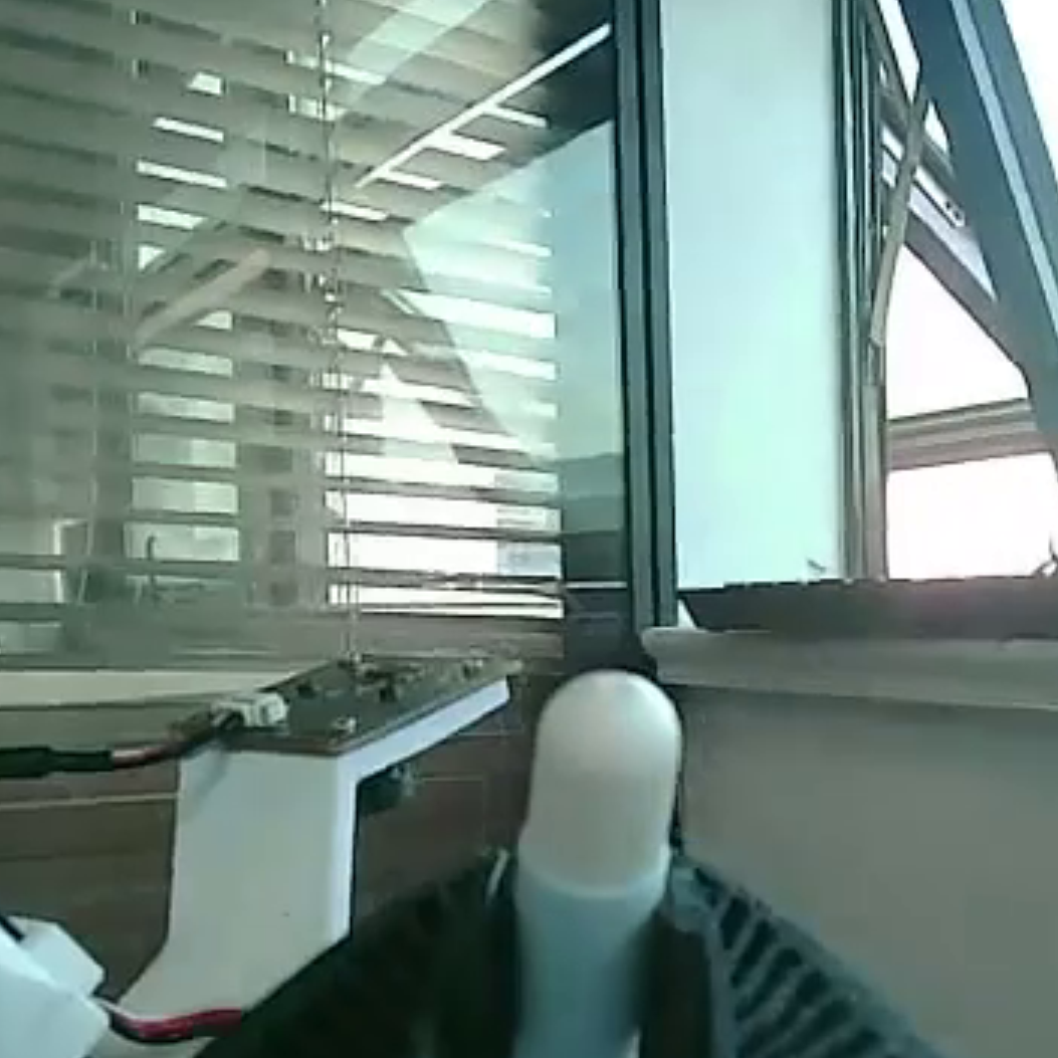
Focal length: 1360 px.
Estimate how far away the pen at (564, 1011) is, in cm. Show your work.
Physical size ≈ 1.2 cm
Edge pixels: (518, 1007), (644, 1019)
Size in pixels = √((644 - 518)² + (1019 - 1007)²) = 127 px
Depth = focal length × physical size / size in pixels = 1360 × 1.2 / 127 = 12.9 cm
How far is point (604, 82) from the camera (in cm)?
85.8
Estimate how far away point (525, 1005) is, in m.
0.127
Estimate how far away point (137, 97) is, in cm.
70.4
